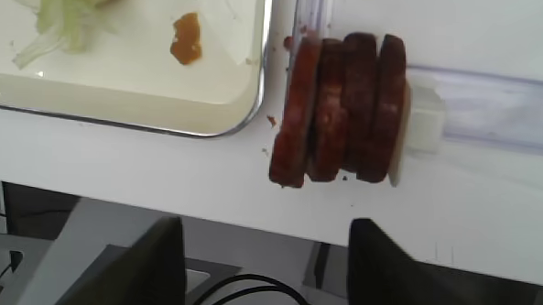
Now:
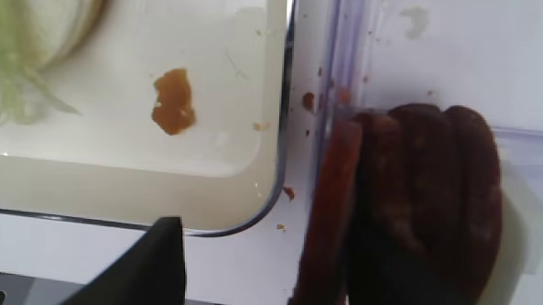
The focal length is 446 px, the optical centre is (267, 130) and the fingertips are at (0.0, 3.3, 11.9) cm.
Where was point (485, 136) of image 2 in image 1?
[399, 47]
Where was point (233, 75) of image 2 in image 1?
[232, 19]
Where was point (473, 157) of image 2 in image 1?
[388, 58]
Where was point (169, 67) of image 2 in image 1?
[185, 11]
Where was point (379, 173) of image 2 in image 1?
[323, 64]
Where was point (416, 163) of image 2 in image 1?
[346, 59]
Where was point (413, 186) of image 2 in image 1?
[344, 73]
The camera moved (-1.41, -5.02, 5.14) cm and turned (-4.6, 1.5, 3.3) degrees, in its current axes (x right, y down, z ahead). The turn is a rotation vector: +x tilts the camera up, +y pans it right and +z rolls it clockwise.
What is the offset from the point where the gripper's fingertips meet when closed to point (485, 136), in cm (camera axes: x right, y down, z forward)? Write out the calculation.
In image 1: (399, 47)
Lens distortion: small
Corrected for the turn = (399, 47) rotated by (4.6, -1.5, -3.3) degrees = (383, 3)
Disparity in y = 3 − 136 = -133 px
Pixels from centre = 3 − 130 = -127 px
Depth = (focal length × move down − pixels from centre × move ahead) / disparity = (446 × (-5.02) − (-127) × 5.14) / (-133) = (-2238.92 − (-652.78)) / (-133) = -1586.14 / (-133) = 11.9 cm
Right of the camera = (x − centre x) × depth / focal length = (485 − 267) × 11.9 / 446 = 5.8 cm
Down from the camera = (y − centre y) × depth / focal length = (136 − 130) × 11.9 / 446 = 0.2 cm
Offset = (right, down, depth) − fingertips = (5.8, 0.2, 11.9) − (0.0, 3.3, 11.9) = (5.8, -3.1, 0.0) cm
Is that point where the fingertips would close? no
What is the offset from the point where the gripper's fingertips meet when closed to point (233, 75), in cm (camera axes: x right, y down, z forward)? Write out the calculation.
In image 1: (232, 19)
Lens distortion: small
Corrected for the turn = (232, 19) rotated by (4.6, -1.5, -3.3) degrees = (212, -18)
Disparity in y = -18 − 75 = -93 px
Pixels from centre = -18 − 130 = -148 px
Depth = (focal length × move down − pixels from centre × move ahead) / disparity = (446 × (-5.02) − (-148) × 5.14) / (-93) = (-2238.92 − (-760.72)) / (-93) = -1478.2 / (-93) = 15.9 cm
Right of the camera = (x − centre x) × depth / focal length = (233 − 267) × 15.9 / 446 = -1.2 cm
Down from the camera = (y − centre y) × depth / focal length = (75 − 130) × 15.9 / 446 = -2.0 cm
Offset = (right, down, depth) − fingertips = (-1.2, -2.0, 15.9) − (0.0, 3.3, 11.9) = (-1.2, -5.3, 4.0) cm
Is that point where the fingertips would close? no
